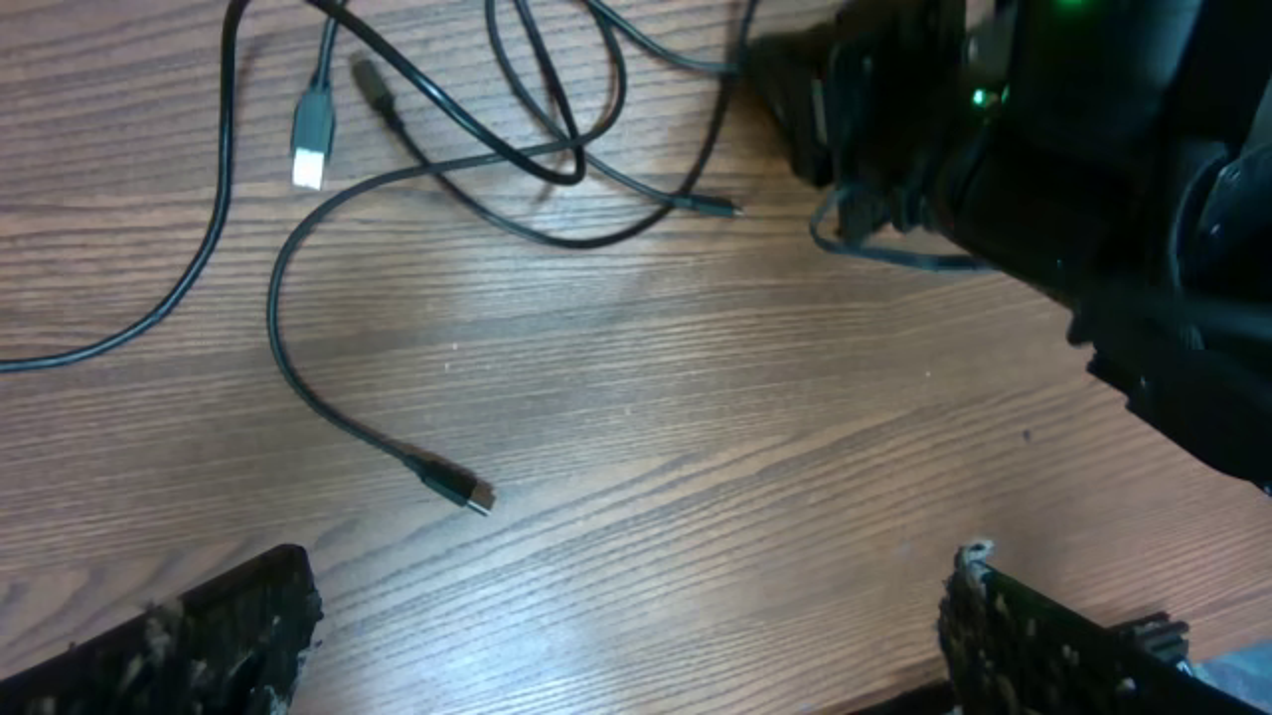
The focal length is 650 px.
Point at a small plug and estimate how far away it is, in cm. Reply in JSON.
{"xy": [315, 110], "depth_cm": 28.7}
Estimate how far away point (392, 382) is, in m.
0.319
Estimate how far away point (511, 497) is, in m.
0.345
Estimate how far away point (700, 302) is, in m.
0.356
